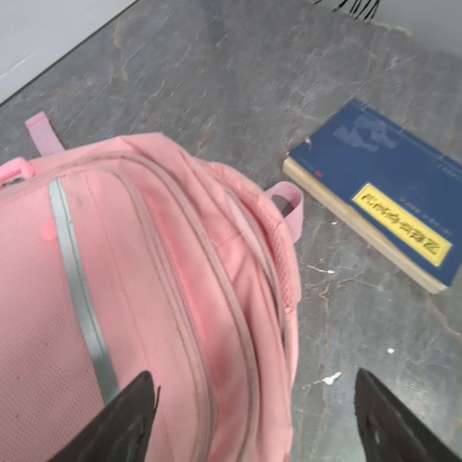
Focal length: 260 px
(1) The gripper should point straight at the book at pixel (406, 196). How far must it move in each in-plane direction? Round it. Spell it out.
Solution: fifteen centimetres right, one centimetre up
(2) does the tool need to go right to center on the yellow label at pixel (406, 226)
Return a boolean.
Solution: true
